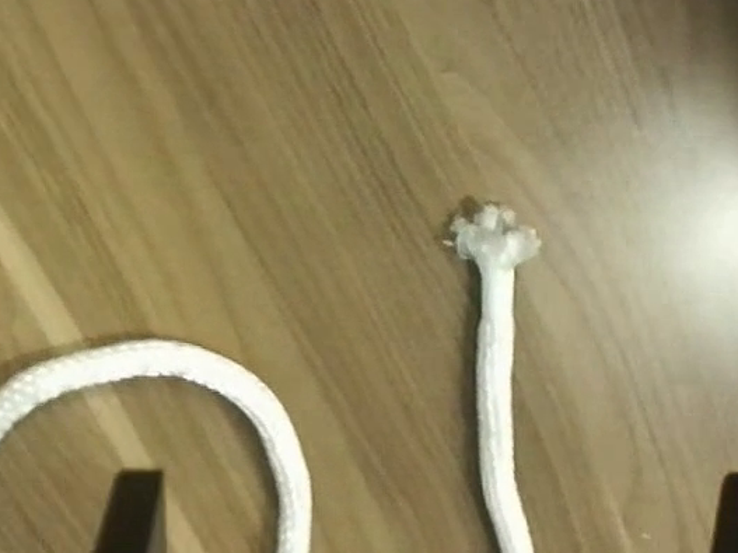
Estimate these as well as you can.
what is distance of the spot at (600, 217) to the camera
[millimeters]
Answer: Around 416 mm.
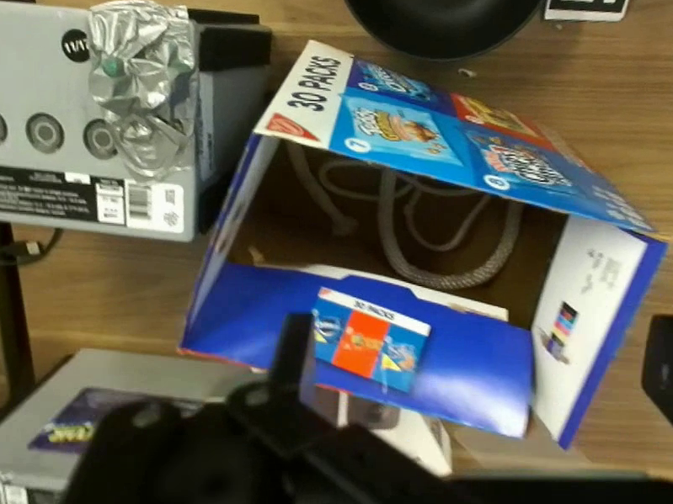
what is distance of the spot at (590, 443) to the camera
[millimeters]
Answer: Around 656 mm.
